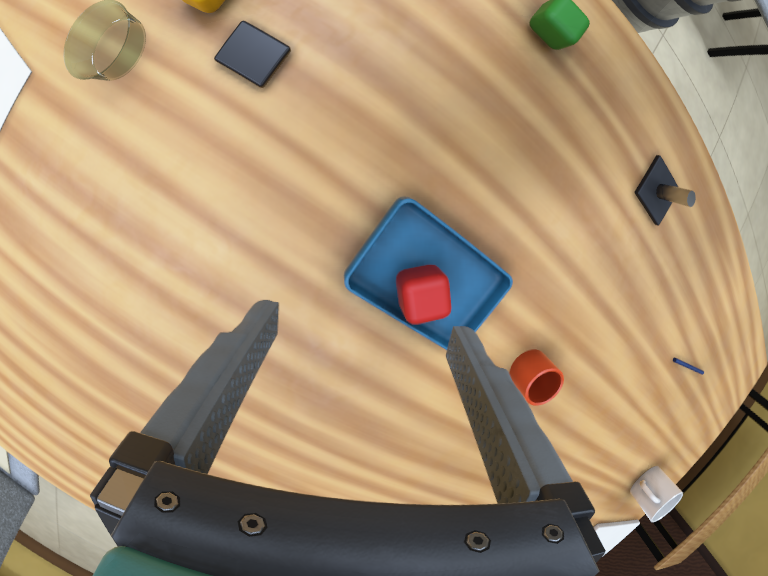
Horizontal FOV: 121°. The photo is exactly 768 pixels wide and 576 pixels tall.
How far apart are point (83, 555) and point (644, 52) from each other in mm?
3734

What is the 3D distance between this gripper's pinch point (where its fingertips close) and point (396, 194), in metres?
0.16

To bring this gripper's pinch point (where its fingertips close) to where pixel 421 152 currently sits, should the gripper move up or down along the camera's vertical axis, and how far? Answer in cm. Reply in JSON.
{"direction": "up", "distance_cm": 13.1}

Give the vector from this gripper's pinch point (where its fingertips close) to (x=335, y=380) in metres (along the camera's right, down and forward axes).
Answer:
(-0.039, 0.072, 0.182)

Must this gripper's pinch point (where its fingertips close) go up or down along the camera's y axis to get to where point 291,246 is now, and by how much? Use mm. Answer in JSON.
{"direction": "up", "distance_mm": 54}

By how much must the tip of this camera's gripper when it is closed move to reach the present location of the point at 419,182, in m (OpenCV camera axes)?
(0.038, -0.107, 0.125)

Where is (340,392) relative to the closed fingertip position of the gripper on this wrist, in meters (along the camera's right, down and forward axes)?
(-0.035, 0.086, 0.188)

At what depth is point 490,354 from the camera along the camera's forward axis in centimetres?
36.6

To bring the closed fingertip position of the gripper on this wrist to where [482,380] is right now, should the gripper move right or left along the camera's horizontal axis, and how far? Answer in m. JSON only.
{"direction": "right", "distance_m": 0.044}

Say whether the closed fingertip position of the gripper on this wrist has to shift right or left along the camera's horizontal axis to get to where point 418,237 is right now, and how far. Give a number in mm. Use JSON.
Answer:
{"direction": "right", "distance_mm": 38}

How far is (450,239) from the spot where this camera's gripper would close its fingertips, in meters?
0.17

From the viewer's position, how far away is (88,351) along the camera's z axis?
11.64 inches

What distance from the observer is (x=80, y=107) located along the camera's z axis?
0.21 m

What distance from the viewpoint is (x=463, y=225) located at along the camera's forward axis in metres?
0.31

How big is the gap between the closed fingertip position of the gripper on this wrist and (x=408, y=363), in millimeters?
198

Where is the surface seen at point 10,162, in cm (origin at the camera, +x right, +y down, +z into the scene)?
(-37.8, -12.7, 21.0)

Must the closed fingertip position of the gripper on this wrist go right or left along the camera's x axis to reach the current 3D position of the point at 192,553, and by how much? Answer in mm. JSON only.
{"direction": "left", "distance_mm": 19}

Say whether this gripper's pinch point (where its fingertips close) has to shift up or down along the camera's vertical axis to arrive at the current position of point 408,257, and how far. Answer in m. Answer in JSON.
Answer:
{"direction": "up", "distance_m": 0.046}

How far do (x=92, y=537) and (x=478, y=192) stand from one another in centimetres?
294.4

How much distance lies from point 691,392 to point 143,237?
0.86 m
